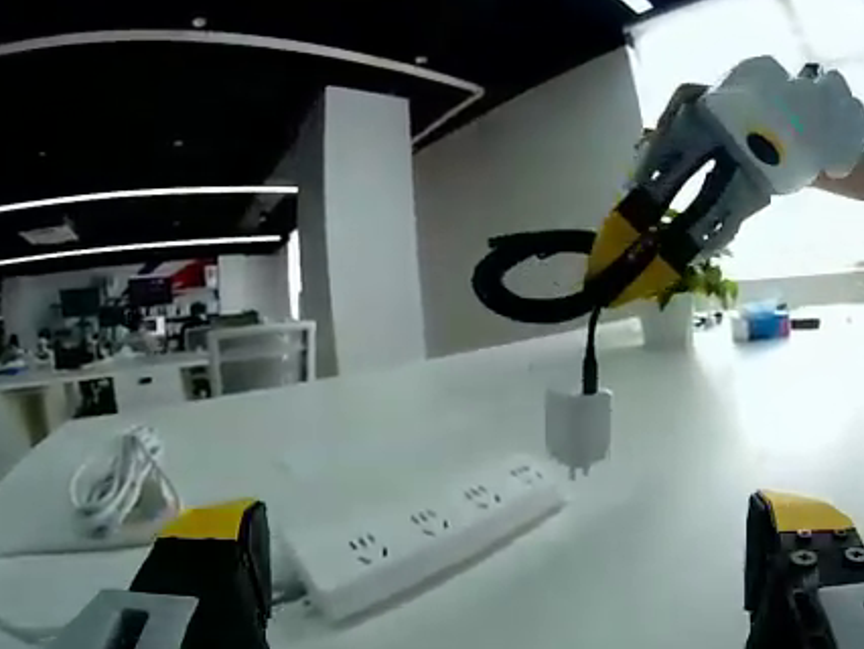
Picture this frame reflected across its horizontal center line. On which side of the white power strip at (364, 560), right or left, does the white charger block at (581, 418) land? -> right
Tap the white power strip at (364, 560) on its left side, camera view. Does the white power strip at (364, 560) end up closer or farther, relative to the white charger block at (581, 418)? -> closer
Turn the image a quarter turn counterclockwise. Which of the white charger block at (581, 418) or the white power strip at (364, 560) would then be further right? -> the white power strip
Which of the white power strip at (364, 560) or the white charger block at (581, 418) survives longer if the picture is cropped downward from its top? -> the white power strip
